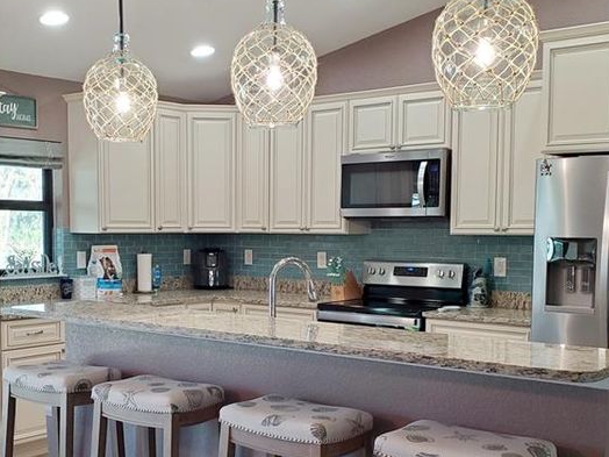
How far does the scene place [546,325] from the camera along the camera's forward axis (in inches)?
164

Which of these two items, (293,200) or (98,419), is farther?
(293,200)

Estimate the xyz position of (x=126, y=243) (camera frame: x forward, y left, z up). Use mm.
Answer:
(5899, 1333, -113)

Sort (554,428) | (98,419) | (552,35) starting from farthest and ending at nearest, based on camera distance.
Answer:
1. (552,35)
2. (98,419)
3. (554,428)

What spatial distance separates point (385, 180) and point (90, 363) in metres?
2.41

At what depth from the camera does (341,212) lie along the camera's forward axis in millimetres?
5418

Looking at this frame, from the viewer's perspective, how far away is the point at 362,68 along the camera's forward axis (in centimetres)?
564

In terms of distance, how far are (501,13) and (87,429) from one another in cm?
249

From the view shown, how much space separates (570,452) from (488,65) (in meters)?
1.16

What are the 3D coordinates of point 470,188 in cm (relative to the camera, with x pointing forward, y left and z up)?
(494, -100, 23)

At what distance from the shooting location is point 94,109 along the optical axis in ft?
10.3

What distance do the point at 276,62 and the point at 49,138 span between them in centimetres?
311

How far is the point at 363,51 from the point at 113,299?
2417 millimetres

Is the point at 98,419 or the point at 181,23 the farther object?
the point at 181,23

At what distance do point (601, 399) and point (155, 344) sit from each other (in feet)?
5.92

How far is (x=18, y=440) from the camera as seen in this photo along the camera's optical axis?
4.61 m

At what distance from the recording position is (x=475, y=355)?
7.81 feet

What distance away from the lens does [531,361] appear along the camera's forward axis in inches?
90.1

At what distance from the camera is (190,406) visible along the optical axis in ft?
9.23

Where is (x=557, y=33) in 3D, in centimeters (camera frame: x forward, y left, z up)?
(430, -130, 100)

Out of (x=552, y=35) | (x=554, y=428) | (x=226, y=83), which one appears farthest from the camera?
(x=226, y=83)

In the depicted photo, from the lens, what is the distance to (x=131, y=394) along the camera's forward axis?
2.87m
